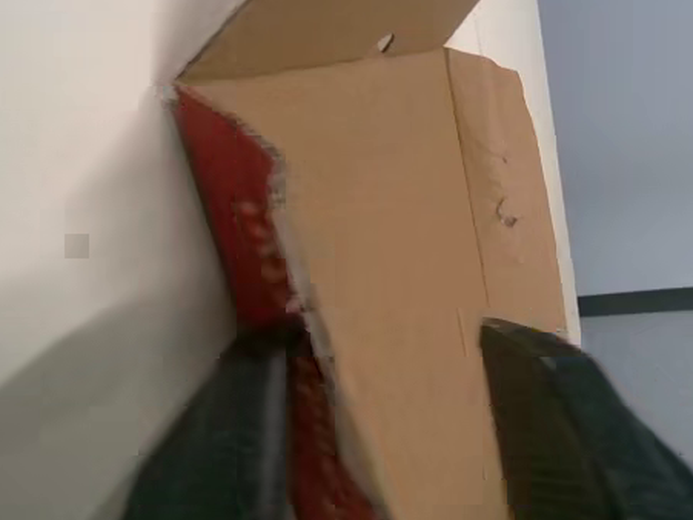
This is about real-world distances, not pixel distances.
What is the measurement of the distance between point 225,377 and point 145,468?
1.5 centimetres

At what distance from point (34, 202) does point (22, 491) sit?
40mm

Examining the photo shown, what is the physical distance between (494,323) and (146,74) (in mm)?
74

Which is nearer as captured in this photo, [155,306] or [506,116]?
[155,306]

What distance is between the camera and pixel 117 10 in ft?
0.34

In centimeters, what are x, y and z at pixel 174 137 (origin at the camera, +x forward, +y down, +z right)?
(11.2, -2.3, -3.2)

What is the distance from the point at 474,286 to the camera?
26.8 cm

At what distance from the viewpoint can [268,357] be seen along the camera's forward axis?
0.08 m

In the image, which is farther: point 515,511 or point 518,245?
point 518,245

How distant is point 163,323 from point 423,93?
0.16 m

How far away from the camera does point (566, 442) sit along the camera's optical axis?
0.07 meters

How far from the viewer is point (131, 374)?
9.7cm

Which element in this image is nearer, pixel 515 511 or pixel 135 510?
pixel 135 510

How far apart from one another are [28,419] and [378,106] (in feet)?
0.46

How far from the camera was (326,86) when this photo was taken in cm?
15.4

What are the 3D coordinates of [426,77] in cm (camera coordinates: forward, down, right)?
(23.8, -7.0, 3.1)

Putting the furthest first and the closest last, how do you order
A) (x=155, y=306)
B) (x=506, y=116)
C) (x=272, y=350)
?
1. (x=506, y=116)
2. (x=155, y=306)
3. (x=272, y=350)

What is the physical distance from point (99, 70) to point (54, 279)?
0.04 meters

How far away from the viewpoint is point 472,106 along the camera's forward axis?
10.98 inches

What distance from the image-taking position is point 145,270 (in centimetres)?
10.3

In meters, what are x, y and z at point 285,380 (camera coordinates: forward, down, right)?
(0.076, 0.015, -0.008)

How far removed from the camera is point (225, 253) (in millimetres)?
116

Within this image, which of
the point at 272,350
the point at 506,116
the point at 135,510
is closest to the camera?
the point at 135,510
